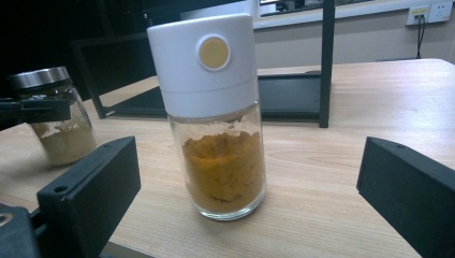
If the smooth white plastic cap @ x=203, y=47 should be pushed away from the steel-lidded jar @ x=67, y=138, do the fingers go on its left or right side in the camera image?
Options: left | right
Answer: left
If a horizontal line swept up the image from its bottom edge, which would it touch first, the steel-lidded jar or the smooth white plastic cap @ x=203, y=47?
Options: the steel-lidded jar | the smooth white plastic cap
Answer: the steel-lidded jar
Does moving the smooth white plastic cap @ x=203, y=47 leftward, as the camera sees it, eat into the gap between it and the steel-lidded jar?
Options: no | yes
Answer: yes
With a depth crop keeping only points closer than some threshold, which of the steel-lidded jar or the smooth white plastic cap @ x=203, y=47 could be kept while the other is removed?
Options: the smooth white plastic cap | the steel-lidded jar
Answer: the smooth white plastic cap
